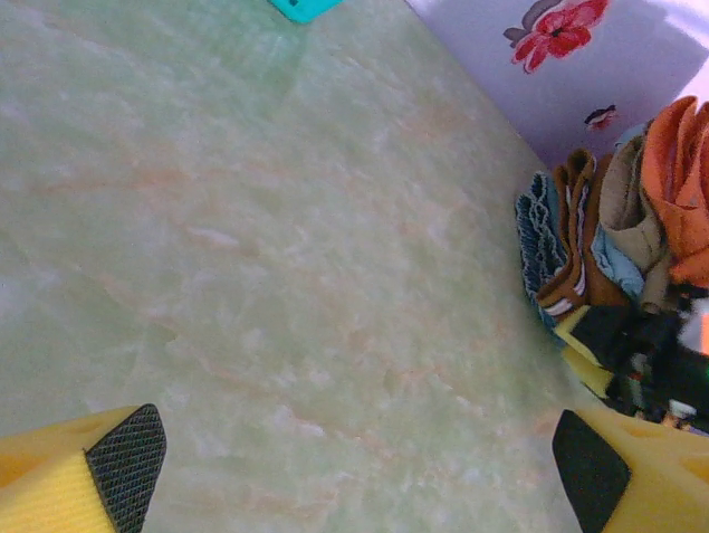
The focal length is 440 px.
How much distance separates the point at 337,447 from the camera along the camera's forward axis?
0.260 metres

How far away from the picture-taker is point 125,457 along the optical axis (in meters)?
0.084

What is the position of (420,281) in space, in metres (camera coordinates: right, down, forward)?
(0.055, 0.012, 0.369)

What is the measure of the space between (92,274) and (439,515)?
0.263 meters

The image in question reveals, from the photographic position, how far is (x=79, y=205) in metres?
0.208

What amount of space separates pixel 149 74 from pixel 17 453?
24.4cm

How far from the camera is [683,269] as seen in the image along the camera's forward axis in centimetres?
39.4

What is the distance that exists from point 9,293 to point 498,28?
0.585 m

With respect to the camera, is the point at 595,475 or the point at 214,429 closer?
the point at 595,475

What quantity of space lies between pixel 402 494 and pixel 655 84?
2.010 feet

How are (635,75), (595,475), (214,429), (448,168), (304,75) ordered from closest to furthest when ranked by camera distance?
1. (595,475)
2. (214,429)
3. (304,75)
4. (448,168)
5. (635,75)

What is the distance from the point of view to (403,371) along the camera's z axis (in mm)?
319

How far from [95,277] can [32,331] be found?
3.4cm

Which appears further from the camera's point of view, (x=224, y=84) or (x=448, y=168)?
(x=448, y=168)

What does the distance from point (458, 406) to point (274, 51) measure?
31.3cm

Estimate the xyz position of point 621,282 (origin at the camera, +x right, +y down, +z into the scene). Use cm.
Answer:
(26.0, 1.5, 42.4)

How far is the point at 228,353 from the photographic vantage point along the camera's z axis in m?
0.234

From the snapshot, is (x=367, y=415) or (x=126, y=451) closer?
(x=126, y=451)

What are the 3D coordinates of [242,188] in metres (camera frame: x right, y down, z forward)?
(-0.070, -0.049, 0.276)

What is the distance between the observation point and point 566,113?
0.629 metres

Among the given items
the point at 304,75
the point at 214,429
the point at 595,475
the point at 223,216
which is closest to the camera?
the point at 595,475

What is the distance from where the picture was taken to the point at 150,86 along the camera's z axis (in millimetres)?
255

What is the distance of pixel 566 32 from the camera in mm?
543
